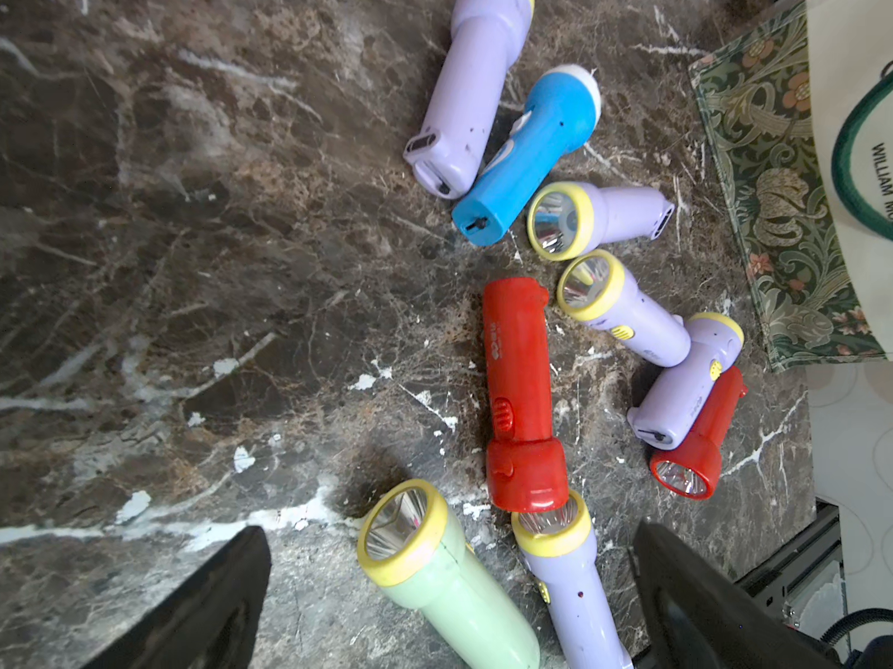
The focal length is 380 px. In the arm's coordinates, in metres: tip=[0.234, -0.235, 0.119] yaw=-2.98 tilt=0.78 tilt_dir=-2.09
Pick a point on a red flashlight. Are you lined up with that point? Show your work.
Red flashlight: pixel (527, 461)
Spot straight below the gripper: (336, 464)
Offset right in the image ≈ 0.089 m
Offset up in the image ≈ -0.001 m
Image right, in the arm's axes = (cos(yaw), sin(yaw)) = (cos(-2.98), sin(-2.98)) = (-0.987, -0.161)
Image up, in the arm's axes = (-sin(yaw), cos(yaw)) = (0.161, -0.987)
Move = offset right · image right + offset up · image up = 0.089 · (-0.987, -0.161) + (-0.001) · (0.161, -0.987) = (-0.088, -0.013) m
Target = tip + move = (0.234, -0.235) + (-0.088, -0.013) = (0.146, -0.248) m
Distance to move = √((-0.088)² + (-0.013)²) = 0.089 m
Lined up (within 0.02 m)? 0.089 ≥ 0.02, so no
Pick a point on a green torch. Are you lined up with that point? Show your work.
Green torch: pixel (416, 553)
Spot straight below the gripper: (336, 464)
Offset right in the image ≈ 0.022 m
Offset up in the image ≈ -0.029 m
Image right, in the arm's axes = (cos(yaw), sin(yaw)) = (cos(-2.98), sin(-2.98)) = (-0.987, -0.161)
Image up, in the arm's axes = (-sin(yaw), cos(yaw)) = (0.161, -0.987)
Move = offset right · image right + offset up · image up = 0.022 · (-0.987, -0.161) + (-0.029) · (0.161, -0.987) = (-0.026, 0.025) m
Target = tip + move = (0.234, -0.235) + (-0.026, 0.025) = (0.208, -0.210) m
Distance to move = √((-0.026)² + 0.025²) = 0.036 m
Lined up (within 0.02 m)? 0.036 ≥ 0.02, so no
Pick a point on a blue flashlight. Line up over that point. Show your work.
Blue flashlight: pixel (553, 129)
Spot straight below the gripper: (336, 464)
Offset right in the image ≈ 0.109 m
Offset up in the image ≈ 0.177 m
Image right, in the arm's axes = (cos(yaw), sin(yaw)) = (cos(-2.98), sin(-2.98)) = (-0.987, -0.161)
Image up, in the arm's axes = (-sin(yaw), cos(yaw)) = (0.161, -0.987)
Move = offset right · image right + offset up · image up = 0.109 · (-0.987, -0.161) + 0.177 · (0.161, -0.987) = (-0.079, -0.192) m
Target = tip + move = (0.234, -0.235) + (-0.079, -0.192) = (0.155, -0.427) m
Distance to move = √((-0.079)² + (-0.192)²) = 0.208 m
Lined up before moving (within 0.02 m)? 0.208 ≥ 0.02, so no
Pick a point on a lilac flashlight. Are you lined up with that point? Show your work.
Lilac flashlight: pixel (490, 24)
Spot straight below the gripper: (336, 464)
Offset right in the image ≈ 0.065 m
Offset up in the image ≈ 0.219 m
Image right, in the arm's axes = (cos(yaw), sin(yaw)) = (cos(-2.98), sin(-2.98)) = (-0.987, -0.161)
Image up, in the arm's axes = (-sin(yaw), cos(yaw)) = (0.161, -0.987)
Move = offset right · image right + offset up · image up = 0.065 · (-0.987, -0.161) + 0.219 · (0.161, -0.987) = (-0.029, -0.227) m
Target = tip + move = (0.234, -0.235) + (-0.029, -0.227) = (0.205, -0.462) m
Distance to move = √((-0.029)² + (-0.227)²) = 0.229 m
Lined up (within 0.02 m)? 0.229 ≥ 0.02, so no
